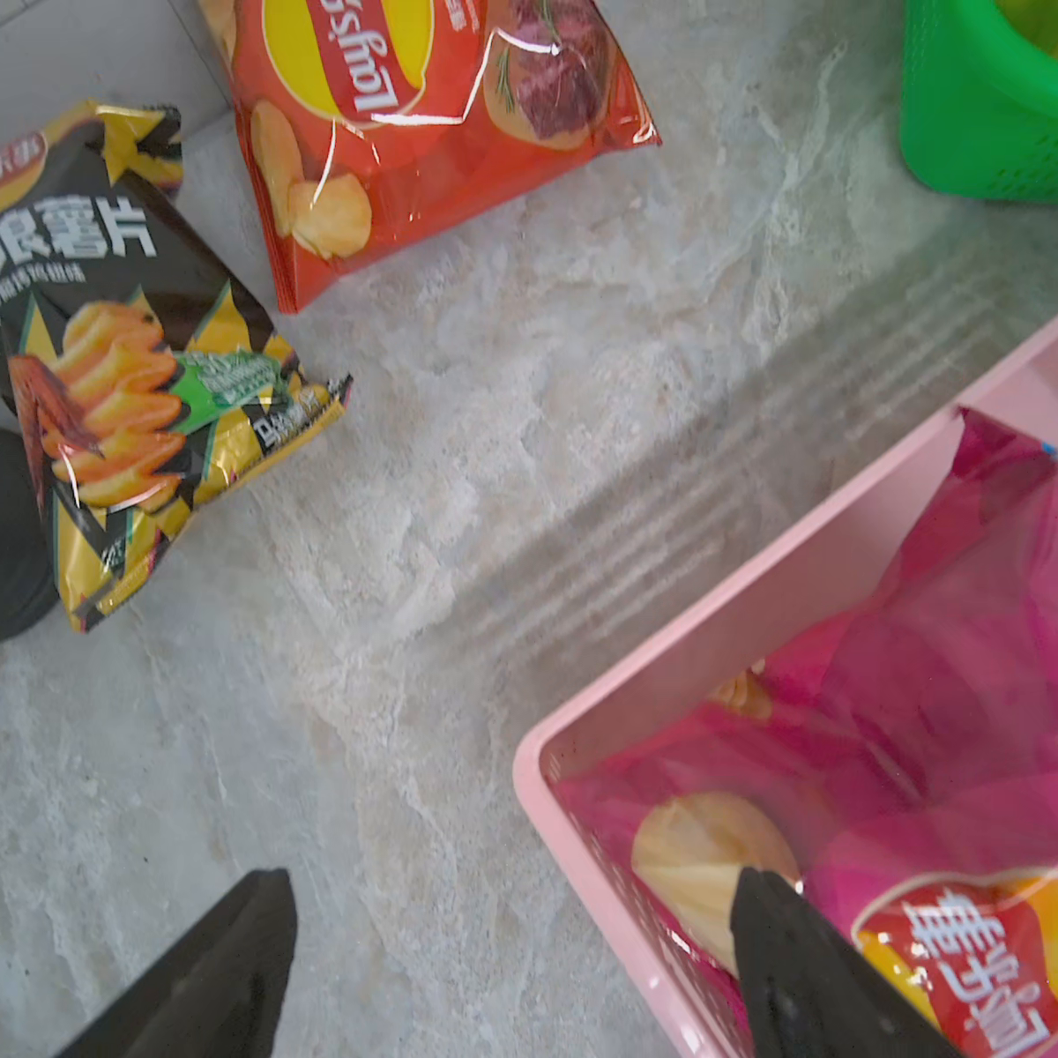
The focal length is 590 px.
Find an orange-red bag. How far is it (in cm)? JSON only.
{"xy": [413, 112], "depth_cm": 28.0}
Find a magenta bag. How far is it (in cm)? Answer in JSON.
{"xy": [972, 762], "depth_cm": 18.2}
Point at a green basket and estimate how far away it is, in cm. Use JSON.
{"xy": [1018, 126], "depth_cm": 25.5}
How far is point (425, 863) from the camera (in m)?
0.292
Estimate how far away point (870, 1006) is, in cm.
6.4
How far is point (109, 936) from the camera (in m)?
0.293
